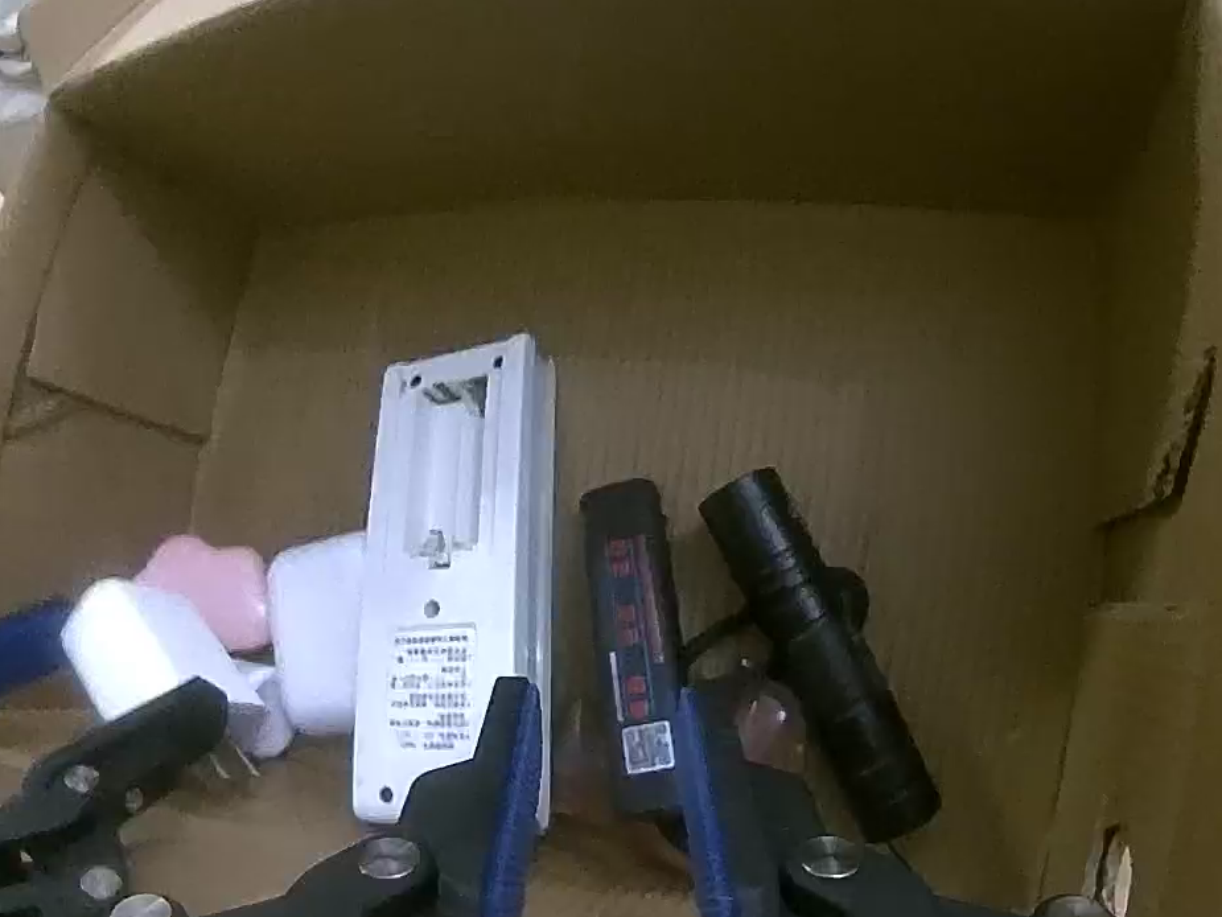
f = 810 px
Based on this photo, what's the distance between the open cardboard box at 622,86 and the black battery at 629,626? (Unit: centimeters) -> That's roughly 12.1 cm.
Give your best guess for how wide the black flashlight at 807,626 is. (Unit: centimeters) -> Just about 2.0 cm.
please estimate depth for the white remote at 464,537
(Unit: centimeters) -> Somewhere near 19.2 cm.
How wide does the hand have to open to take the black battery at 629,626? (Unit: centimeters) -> Just about 1.8 cm.
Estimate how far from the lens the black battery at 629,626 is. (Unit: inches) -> Roughly 7.1 in.
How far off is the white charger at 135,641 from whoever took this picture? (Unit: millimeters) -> Roughly 166 mm from the viewpoint.
